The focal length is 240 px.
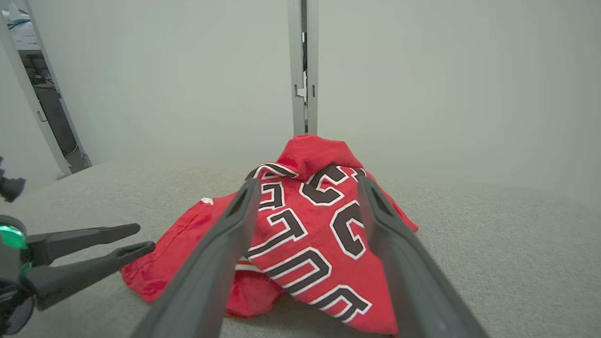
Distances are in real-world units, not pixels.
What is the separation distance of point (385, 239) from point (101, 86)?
3.837 feet

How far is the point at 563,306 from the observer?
219 mm

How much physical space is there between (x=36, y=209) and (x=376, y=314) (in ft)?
1.820

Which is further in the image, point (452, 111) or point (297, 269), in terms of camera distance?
point (452, 111)

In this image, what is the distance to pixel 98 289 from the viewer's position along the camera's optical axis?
252 millimetres

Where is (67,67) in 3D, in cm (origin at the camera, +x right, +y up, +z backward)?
(-89.8, 39.2, -88.0)

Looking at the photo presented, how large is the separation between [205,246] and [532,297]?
0.320 m

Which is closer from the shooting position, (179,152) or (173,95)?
(173,95)

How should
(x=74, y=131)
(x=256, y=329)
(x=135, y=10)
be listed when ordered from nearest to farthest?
(x=256, y=329), (x=135, y=10), (x=74, y=131)

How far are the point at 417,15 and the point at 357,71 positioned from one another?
0.196m

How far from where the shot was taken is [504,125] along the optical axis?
0.655m

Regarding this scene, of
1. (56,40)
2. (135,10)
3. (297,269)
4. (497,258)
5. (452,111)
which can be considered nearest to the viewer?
(297,269)

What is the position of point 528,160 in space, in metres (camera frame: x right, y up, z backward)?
(0.658, 0.025, -0.677)

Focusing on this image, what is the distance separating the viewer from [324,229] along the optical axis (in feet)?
0.615

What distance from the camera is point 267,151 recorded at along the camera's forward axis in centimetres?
85.0

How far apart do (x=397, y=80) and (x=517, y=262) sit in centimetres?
53.5

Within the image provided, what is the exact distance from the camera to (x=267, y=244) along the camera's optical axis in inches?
7.18

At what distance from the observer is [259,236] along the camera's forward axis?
18.6cm

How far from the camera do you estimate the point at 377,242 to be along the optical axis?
0.273ft

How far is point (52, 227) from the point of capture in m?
0.346

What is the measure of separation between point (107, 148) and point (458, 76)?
4.300 feet

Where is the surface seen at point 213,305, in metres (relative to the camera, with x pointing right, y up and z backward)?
(-0.023, -0.036, -0.063)

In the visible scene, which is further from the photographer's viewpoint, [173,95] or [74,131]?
[74,131]
